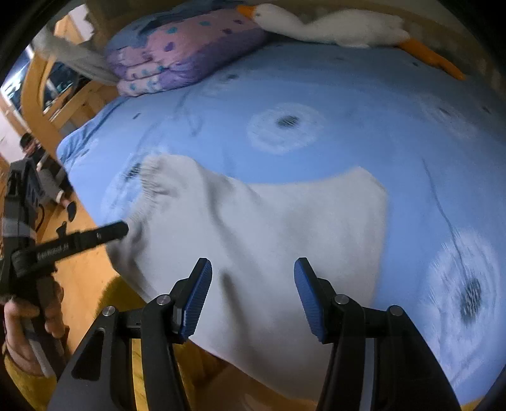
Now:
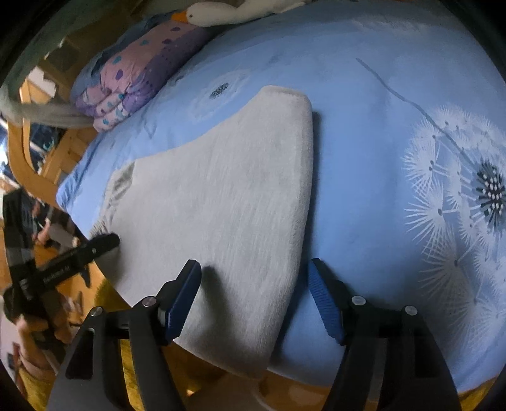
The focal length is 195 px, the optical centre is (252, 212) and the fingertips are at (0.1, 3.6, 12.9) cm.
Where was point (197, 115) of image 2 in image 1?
[261, 139]
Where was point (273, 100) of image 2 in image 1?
[367, 188]
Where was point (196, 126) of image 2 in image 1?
[260, 154]
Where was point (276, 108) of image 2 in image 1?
[370, 198]
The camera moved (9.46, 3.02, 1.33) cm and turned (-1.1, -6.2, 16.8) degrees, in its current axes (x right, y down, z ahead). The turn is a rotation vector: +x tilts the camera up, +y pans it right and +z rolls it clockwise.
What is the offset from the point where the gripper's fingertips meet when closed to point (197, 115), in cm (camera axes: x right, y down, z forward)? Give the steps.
Same point in image 1: (261, 139)
Lens distortion: too large to triangulate
Estimated depth ≈ 25.4 cm
Right of the camera ≈ -8.1 cm
Down from the camera ≈ -14.4 cm
Offset = (right, down, depth) - fingertips = (-8.1, -14.4, 25.4) - (0.1, 3.6, 12.9) = (-8.2, -18.0, 12.5) cm
Would the fingertips close on that exact spot? no
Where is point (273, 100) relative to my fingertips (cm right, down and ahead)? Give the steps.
Same point in image 1: (367, 188)
Lens distortion: too large to triangulate
Estimated depth ≈ 14.1 cm
Right of the camera ≈ 1.7 cm
Down from the camera ≈ -9.3 cm
Offset = (right, down, depth) - fingertips = (1.7, -9.3, 14.1) - (0.1, 3.6, 12.9) = (1.6, -12.9, 1.2) cm
Would the fingertips close on that exact spot? no
